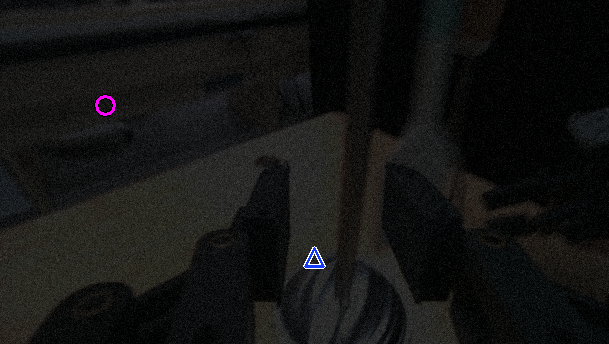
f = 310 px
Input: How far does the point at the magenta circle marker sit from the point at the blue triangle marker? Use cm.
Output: About 125.4 centimetres.
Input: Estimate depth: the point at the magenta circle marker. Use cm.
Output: About 125.6 centimetres.
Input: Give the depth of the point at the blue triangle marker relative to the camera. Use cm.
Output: About 38.2 centimetres.
